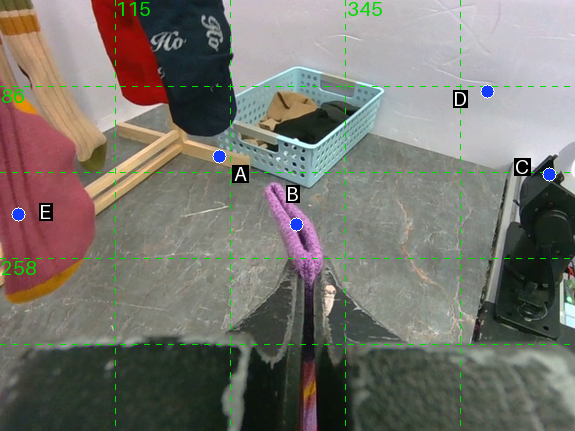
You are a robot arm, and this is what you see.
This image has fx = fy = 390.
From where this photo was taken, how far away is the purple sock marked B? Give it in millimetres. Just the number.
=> 149
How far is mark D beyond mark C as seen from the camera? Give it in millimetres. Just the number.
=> 268
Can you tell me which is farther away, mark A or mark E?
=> mark A
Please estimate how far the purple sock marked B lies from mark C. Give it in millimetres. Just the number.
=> 385
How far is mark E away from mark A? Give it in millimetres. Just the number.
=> 446
